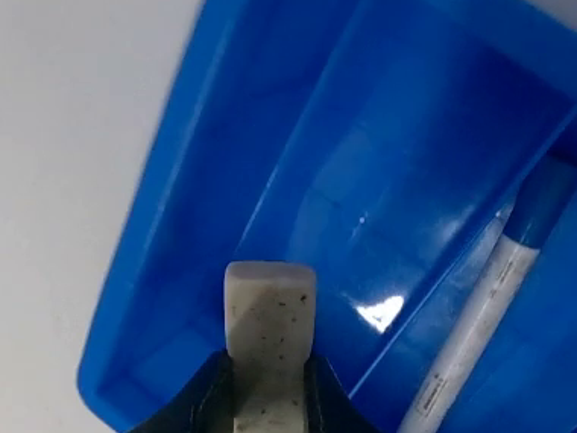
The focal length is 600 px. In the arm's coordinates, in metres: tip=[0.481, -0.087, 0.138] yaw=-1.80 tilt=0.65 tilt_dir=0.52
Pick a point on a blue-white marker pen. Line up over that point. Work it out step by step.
Blue-white marker pen: at (547, 189)
Spot straight below the gripper: (269, 368)
Offset right in the image ≈ 0.049 m
Offset up in the image ≈ 0.029 m
Image right, in the arm's axes = (cos(yaw), sin(yaw)) = (cos(-1.80), sin(-1.80)) = (-0.227, -0.974)
Image up, in the arm's axes = (-sin(yaw), cos(yaw)) = (0.974, -0.227)
Move = offset right × image right + offset up × image up = 0.049 × (-0.227, -0.974) + 0.029 × (0.974, -0.227) = (0.017, -0.054) m
New position = tip + move = (0.481, -0.087) + (0.017, -0.054) = (0.498, -0.141) m
Length of the move = √(0.017² + (-0.054)²) = 0.057 m
Lined up before the move (within 0.02 m)? 0.057 ≥ 0.02, so no
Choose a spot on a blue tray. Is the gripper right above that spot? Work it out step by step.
Blue tray: at (368, 99)
Spot straight below the gripper: (269, 368)
Offset right in the image ≈ -0.020 m, after correcting for the viewing angle (in raw pixels, the point is right of the landing spot)
Offset up in the image ≈ 0.054 m
Image right, in the arm's axes = (cos(yaw), sin(yaw)) = (cos(-1.80), sin(-1.80)) = (-0.227, -0.974)
Image up, in the arm's axes = (-sin(yaw), cos(yaw)) = (0.974, -0.227)
Move = offset right × image right + offset up × image up = -0.020 × (-0.227, -0.974) + 0.054 × (0.974, -0.227) = (0.057, 0.007) m
New position = tip + move = (0.481, -0.087) + (0.057, 0.007) = (0.538, -0.080) m
Length of the move = √(0.057² + 0.007²) = 0.057 m
Lined up (within 0.02 m)? 0.057 ≥ 0.02, so no
